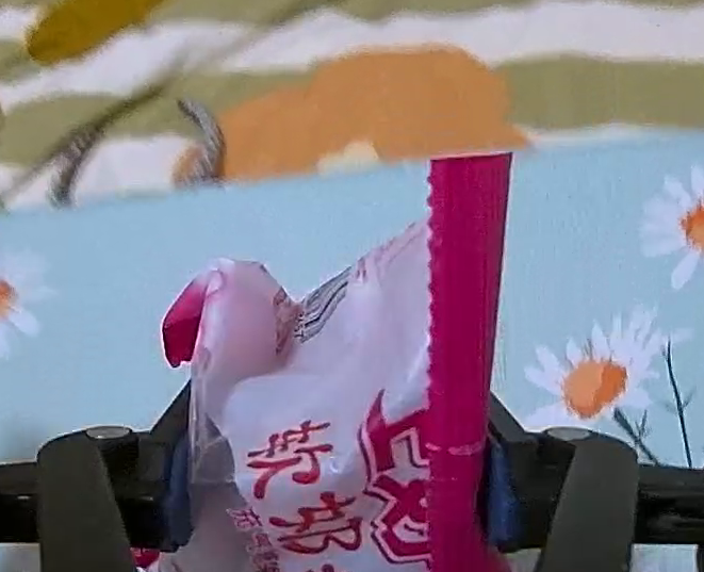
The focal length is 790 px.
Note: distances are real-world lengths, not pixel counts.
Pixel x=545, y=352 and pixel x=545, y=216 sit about 2.1 inches from each other.
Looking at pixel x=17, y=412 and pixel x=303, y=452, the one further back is pixel x=17, y=412.
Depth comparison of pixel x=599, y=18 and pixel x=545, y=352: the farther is pixel x=599, y=18.
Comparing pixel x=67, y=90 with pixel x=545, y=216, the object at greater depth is pixel x=67, y=90.
